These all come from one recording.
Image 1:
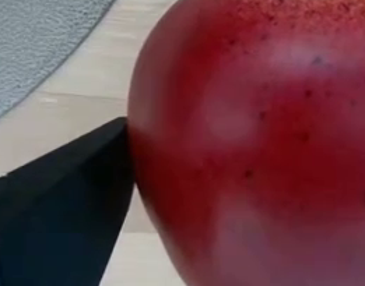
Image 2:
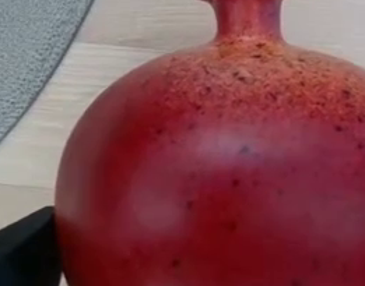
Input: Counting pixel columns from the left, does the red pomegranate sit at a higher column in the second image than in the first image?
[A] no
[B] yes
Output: [A]
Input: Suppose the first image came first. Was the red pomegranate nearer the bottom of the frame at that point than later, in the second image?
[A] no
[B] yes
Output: [A]
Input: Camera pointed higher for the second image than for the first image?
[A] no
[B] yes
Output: [B]
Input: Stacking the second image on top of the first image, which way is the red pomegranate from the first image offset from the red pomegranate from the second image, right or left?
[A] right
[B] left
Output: [A]
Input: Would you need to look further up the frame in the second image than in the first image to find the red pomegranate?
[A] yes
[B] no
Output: [B]
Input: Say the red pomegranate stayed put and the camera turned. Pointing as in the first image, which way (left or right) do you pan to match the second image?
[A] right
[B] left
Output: [A]
